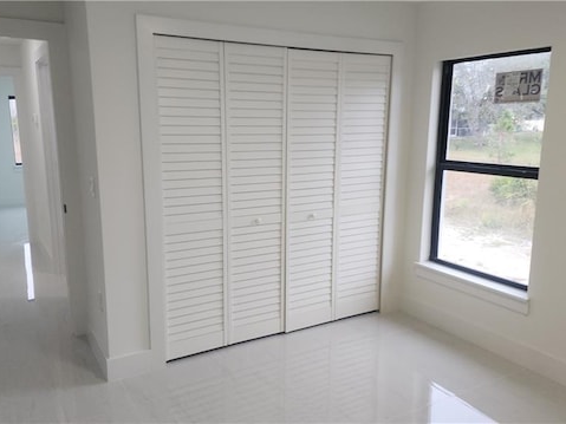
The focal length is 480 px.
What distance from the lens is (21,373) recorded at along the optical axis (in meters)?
2.78

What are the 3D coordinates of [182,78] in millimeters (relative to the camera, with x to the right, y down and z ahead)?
(-555, -738, 2668)

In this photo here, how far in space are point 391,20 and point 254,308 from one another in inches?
85.3

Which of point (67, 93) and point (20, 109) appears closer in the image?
point (67, 93)

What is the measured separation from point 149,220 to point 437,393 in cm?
183

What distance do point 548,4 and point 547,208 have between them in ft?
3.61

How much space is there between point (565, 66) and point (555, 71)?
5cm

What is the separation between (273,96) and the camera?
9.76 ft

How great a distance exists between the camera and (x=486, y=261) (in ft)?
10.5

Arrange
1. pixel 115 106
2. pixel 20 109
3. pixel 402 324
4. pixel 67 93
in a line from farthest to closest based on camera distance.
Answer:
pixel 20 109, pixel 402 324, pixel 67 93, pixel 115 106

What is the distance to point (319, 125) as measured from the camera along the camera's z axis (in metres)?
3.18

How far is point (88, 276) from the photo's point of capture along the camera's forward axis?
10.3 feet

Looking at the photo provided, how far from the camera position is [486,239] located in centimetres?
316

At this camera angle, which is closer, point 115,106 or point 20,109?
point 115,106

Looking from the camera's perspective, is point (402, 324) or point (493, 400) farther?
point (402, 324)

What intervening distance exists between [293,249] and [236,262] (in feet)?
1.37

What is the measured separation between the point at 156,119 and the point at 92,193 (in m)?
0.56

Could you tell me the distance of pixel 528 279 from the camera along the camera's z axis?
2878 millimetres

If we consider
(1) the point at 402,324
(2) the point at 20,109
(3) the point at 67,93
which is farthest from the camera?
(2) the point at 20,109

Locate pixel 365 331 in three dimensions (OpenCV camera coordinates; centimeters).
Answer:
(58, 84, 340)

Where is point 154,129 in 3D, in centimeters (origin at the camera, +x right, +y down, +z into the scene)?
(-69, -44, 260)

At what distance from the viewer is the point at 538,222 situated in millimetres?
2759

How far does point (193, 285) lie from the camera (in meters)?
2.90
